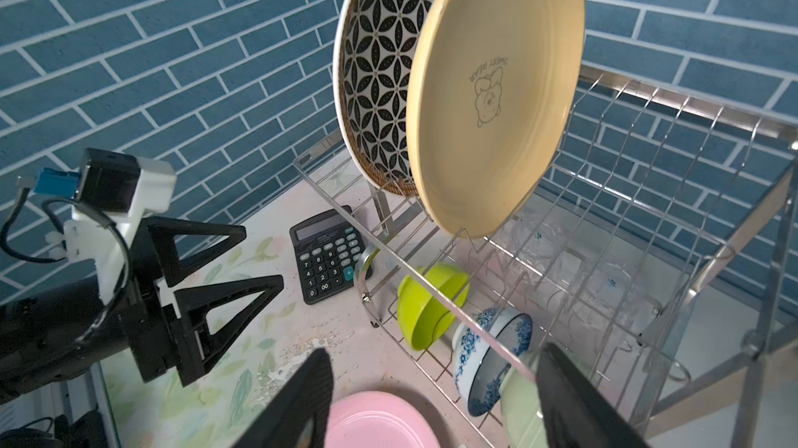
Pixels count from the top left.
- Camera view: the pink plate at pixel (373, 419) left or right of the gripper?
- left
- The yellow plate at pixel (501, 38): left or right of the hand?
- right
- Suppose you drive the end effector forward by 9 cm. Would you still come up short of the yellow plate at pixel (501, 38)?
- yep
- I need the approach-axis distance from the fingertips to the pink plate at pixel (373, 419).
- 17.7 cm
